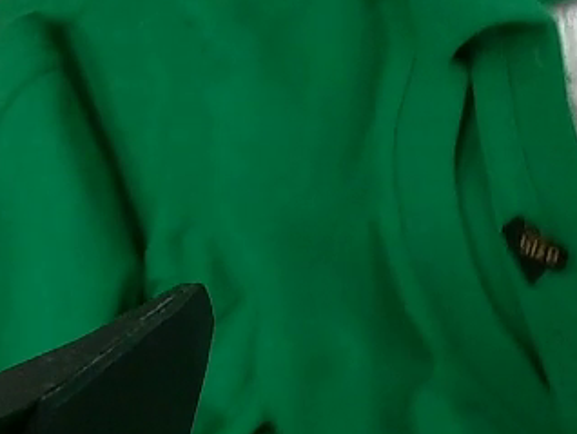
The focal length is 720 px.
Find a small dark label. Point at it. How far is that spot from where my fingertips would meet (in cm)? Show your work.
Where the fingertips would meet: at (398, 300), depth ≈ 14.9 cm
Small dark label: at (534, 246), depth ≈ 19.0 cm
Forward = object depth - fingertip depth = 19.0 - 14.9 = 4.1 cm
Right of the fingertips ≈ 3.6 cm
Down from the fingertips ≈ -0.9 cm
Distance = √(forward² + right² + down²) = √(4.1² + 3.6² + (-0.9)²) = 5.5 cm
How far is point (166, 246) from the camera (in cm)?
23.9
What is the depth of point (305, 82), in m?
0.201
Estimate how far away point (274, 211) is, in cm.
20.5
